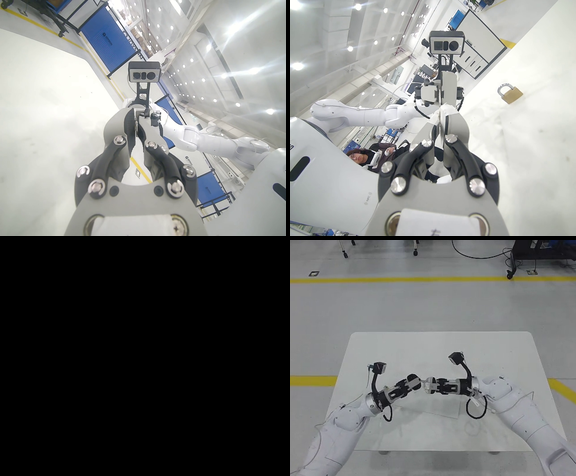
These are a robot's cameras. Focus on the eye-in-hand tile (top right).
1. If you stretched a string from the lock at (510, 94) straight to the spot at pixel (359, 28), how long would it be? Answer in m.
4.256 m
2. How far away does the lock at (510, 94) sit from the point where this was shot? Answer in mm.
285 mm
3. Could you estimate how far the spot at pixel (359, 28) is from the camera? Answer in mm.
2935 mm
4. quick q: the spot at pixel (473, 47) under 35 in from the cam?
no
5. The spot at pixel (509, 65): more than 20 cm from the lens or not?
yes
